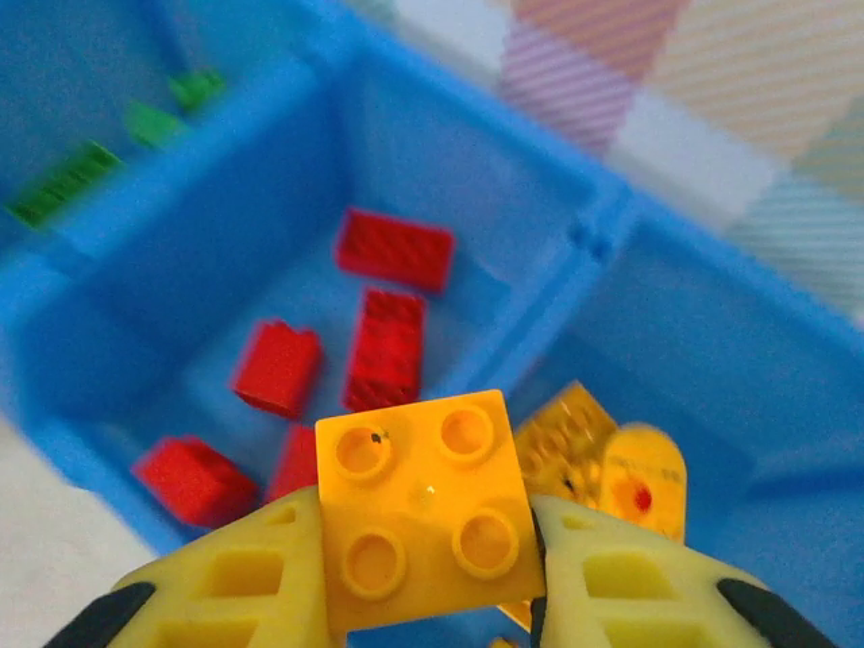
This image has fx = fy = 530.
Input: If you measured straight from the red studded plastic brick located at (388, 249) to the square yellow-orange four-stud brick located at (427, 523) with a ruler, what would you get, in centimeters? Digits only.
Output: 24.0
